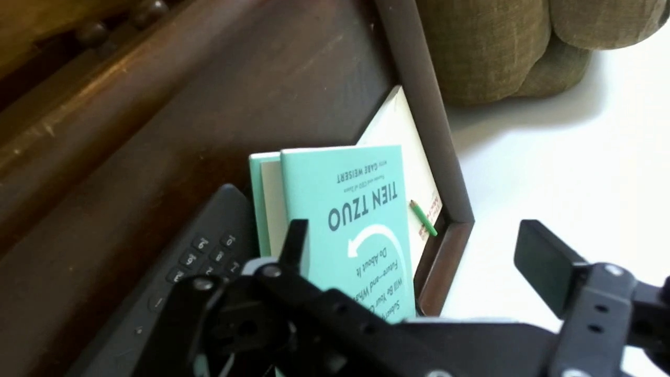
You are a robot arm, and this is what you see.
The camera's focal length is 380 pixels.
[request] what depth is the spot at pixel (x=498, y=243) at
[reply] 58.0 cm
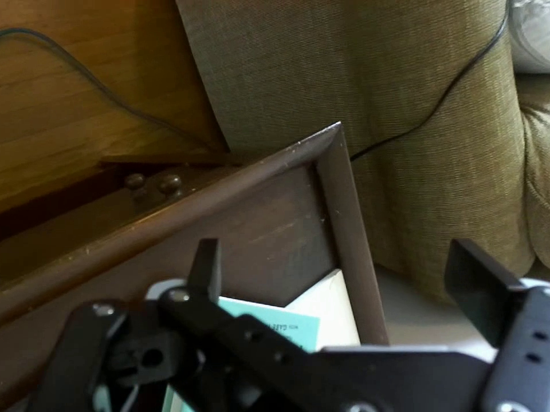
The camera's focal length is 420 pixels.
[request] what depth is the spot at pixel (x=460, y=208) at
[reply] 65.4 cm
